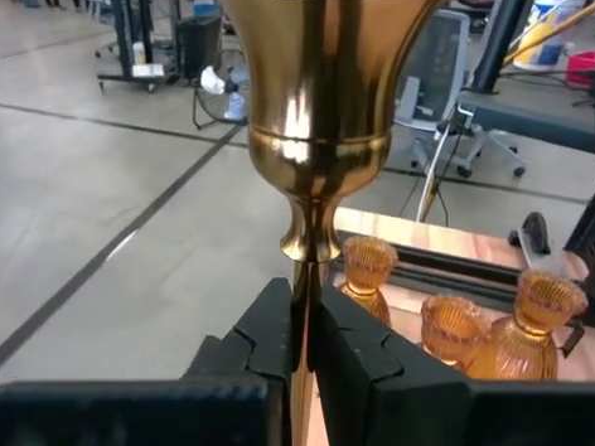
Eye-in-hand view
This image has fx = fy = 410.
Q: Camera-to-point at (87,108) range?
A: 339 cm
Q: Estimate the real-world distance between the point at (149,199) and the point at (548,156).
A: 293 cm
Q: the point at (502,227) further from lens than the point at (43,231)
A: Yes
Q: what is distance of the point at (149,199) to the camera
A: 232 cm
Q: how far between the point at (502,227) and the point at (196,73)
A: 320 cm
